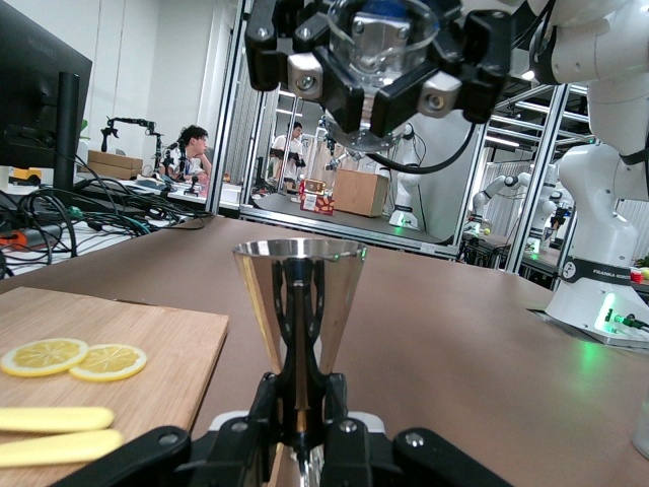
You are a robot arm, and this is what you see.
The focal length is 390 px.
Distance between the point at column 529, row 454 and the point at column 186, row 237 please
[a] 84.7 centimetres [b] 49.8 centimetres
a

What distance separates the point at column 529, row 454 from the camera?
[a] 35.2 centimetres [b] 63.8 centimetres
a

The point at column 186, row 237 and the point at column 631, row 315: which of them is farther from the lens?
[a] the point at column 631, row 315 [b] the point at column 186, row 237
b

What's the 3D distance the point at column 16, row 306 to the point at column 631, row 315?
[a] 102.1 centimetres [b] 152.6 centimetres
a

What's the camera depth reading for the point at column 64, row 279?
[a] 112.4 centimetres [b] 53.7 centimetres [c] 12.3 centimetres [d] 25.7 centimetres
b

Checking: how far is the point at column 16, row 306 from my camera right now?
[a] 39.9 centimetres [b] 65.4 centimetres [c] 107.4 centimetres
a

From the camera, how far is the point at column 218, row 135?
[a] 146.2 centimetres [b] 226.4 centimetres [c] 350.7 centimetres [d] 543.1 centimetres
a

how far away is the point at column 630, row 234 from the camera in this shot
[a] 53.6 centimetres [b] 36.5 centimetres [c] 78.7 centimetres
c

